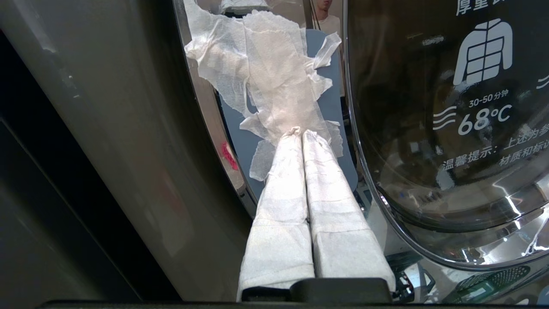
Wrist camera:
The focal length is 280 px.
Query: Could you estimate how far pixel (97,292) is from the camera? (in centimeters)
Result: 20.0
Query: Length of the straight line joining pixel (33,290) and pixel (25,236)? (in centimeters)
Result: 3.5
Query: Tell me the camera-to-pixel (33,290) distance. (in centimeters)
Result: 17.5
